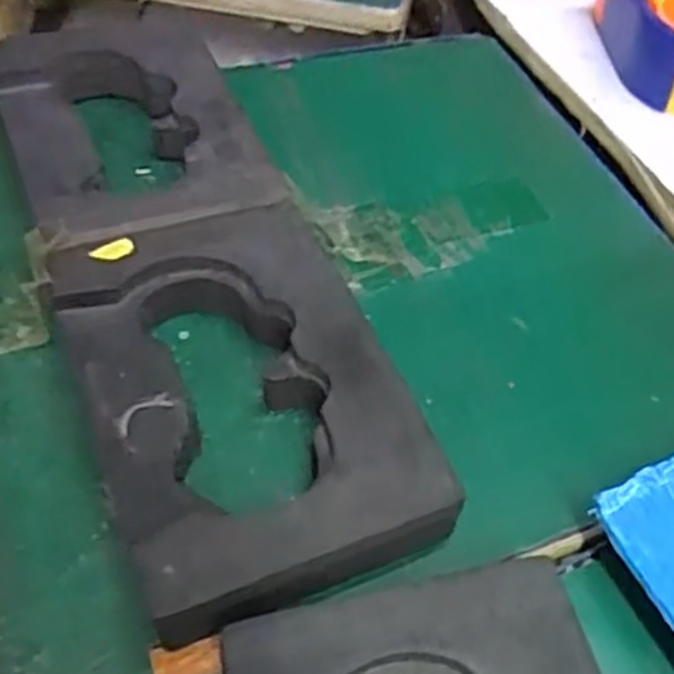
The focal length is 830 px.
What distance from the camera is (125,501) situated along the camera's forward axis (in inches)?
13.43

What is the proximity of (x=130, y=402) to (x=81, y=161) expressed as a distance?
0.181 m

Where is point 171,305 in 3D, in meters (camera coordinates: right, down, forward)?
(-0.082, -0.015, 0.429)

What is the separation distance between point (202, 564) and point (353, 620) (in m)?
0.060

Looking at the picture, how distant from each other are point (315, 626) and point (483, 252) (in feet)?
0.834

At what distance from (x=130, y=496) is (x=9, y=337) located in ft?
0.428

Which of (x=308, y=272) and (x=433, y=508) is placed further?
(x=308, y=272)

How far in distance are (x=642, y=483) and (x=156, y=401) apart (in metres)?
0.211

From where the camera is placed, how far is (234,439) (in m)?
0.390

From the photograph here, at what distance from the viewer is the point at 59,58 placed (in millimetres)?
537

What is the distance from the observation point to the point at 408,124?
544 mm

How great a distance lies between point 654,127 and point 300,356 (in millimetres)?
333

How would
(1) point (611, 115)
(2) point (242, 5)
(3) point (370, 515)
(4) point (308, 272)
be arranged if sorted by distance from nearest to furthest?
(3) point (370, 515) < (4) point (308, 272) < (1) point (611, 115) < (2) point (242, 5)

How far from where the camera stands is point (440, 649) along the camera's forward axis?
0.289 meters

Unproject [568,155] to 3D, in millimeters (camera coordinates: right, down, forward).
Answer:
(154, -121, 543)

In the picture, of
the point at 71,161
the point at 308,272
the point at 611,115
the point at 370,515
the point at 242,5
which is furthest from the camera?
the point at 242,5

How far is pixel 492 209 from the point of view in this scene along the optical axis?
19.50 inches

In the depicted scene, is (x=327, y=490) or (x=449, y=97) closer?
(x=327, y=490)

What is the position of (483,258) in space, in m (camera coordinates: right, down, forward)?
(0.084, -0.045, 0.473)

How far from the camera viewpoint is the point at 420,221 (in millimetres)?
489

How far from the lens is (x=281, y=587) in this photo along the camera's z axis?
31.9 centimetres

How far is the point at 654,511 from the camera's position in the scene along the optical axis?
1.070ft
